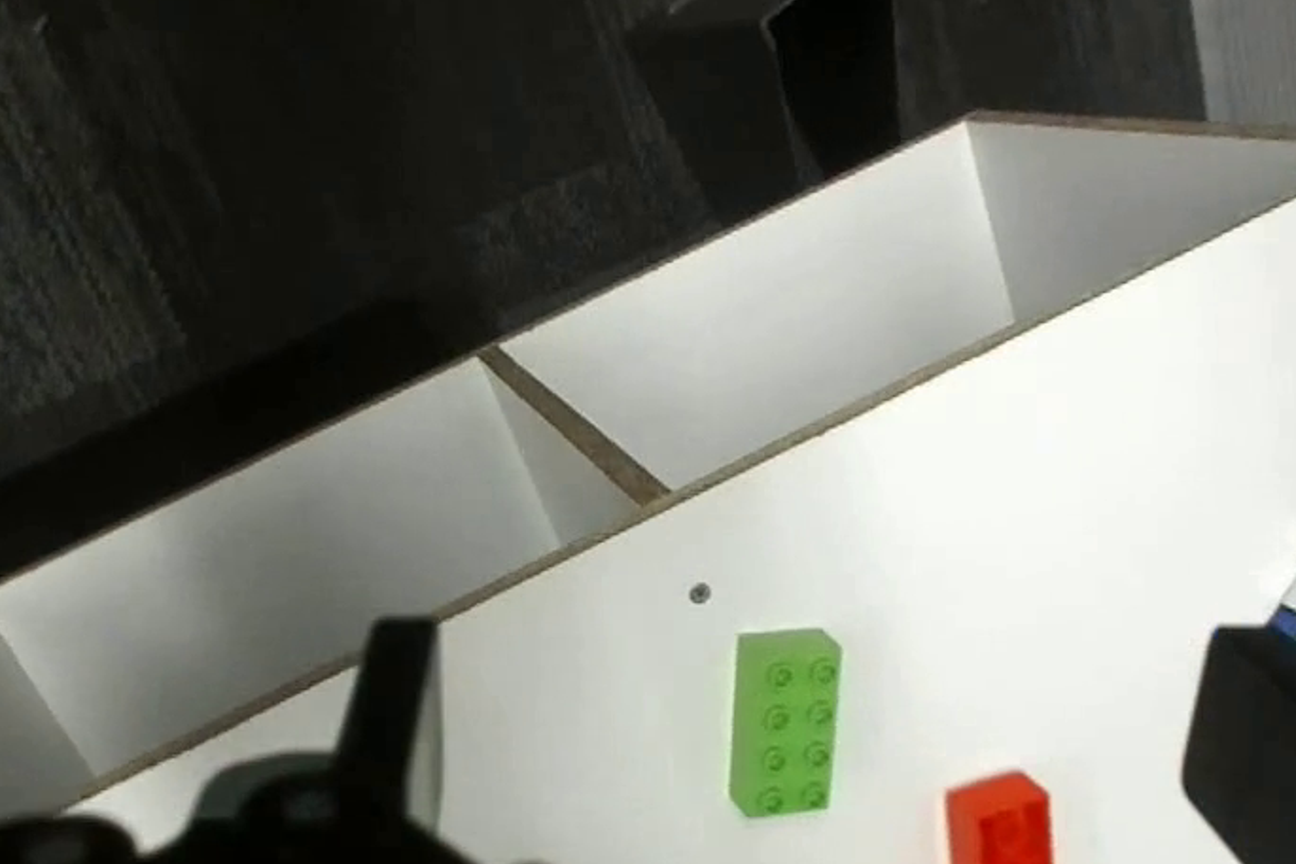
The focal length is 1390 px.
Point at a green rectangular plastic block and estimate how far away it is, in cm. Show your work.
Pixel: (784, 719)
Edges: (779, 813), (790, 630)
Span in the image = √((790 − 779)² + (813 − 630)²) = 183 px
Actual span ≈ 6.8 cm
Distance from the camera = focal length × actual span ÷ span in the image = 1390 × 6.8 ÷ 183 = 51.7 cm
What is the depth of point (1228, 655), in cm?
15.3
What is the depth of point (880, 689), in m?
0.50
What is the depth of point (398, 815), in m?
0.12
